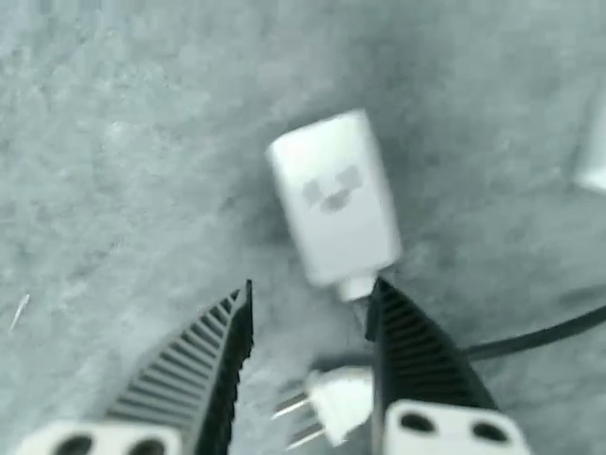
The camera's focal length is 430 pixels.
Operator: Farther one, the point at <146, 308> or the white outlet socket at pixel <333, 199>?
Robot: The point at <146, 308>
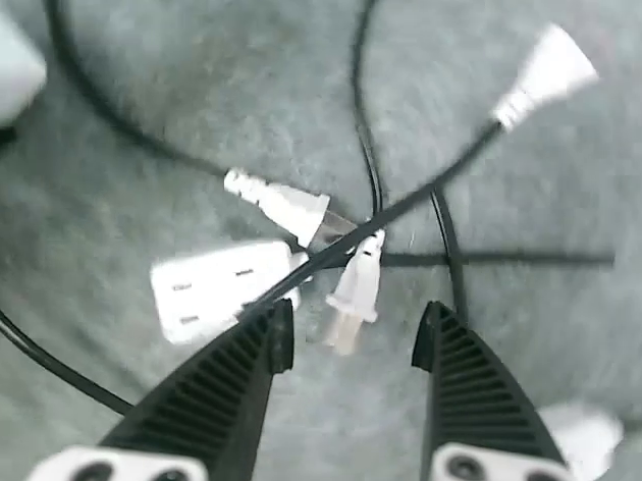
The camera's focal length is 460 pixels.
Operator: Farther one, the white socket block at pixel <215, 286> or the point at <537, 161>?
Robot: The point at <537, 161>
